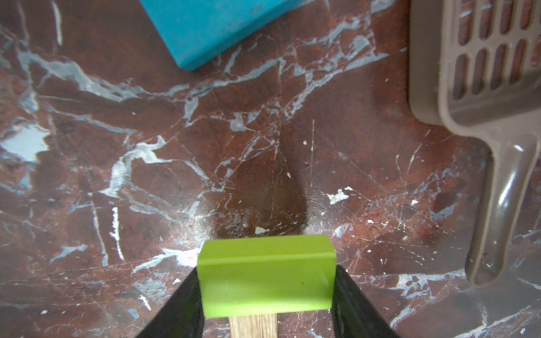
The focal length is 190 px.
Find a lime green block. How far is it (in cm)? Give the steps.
Pixel: (262, 275)
Opposite edges: (199, 280), (335, 270)
Size in the image = sqrt((335 - 199)^2 + (280 - 270)^2) = 136 px
Actual size: about 5.9 cm
Depth = focal length * actual size / size in the image = 190 * 5.9 / 136 = 8.2 cm
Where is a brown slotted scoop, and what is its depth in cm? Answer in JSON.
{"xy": [476, 40], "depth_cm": 9.4}
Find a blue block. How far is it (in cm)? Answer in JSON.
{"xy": [200, 27], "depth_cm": 7.1}
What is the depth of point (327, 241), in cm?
8.8
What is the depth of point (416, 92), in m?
0.092
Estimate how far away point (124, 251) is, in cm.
10.9
